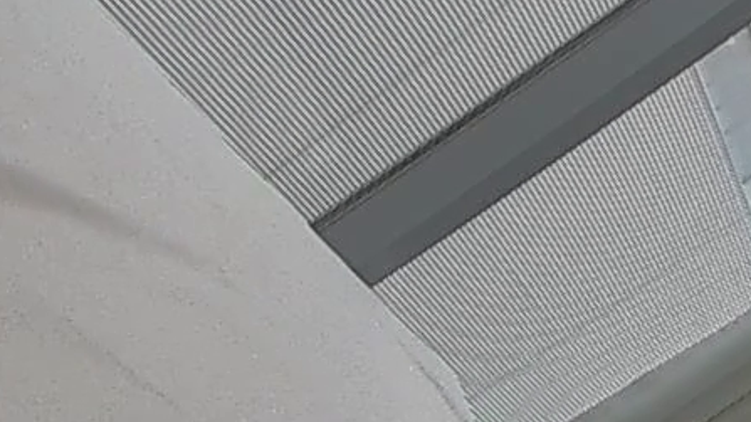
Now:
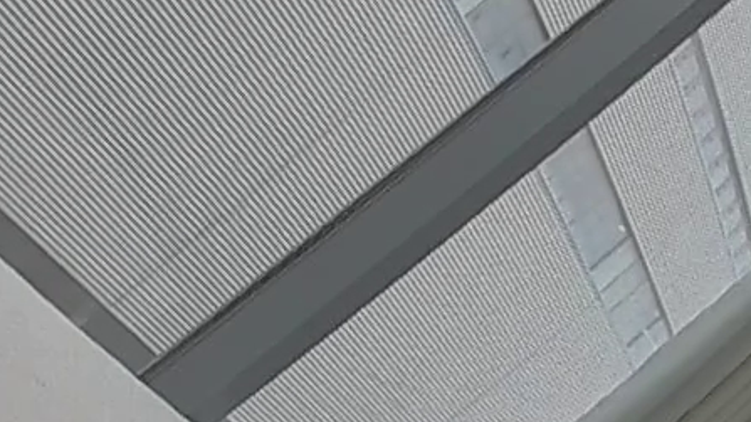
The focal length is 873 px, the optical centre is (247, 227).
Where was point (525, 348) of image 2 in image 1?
[684, 241]
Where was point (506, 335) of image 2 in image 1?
[667, 224]
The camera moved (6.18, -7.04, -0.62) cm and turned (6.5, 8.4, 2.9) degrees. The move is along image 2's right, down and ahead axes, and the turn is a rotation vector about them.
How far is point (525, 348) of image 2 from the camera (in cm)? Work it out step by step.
In image 1: (684, 241)
Lens distortion: too large to triangulate
Depth by eye ≈ 179.5 cm
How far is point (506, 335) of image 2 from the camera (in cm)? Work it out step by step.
In image 1: (667, 224)
Lens distortion: too large to triangulate
Depth by eye ≈ 175.5 cm
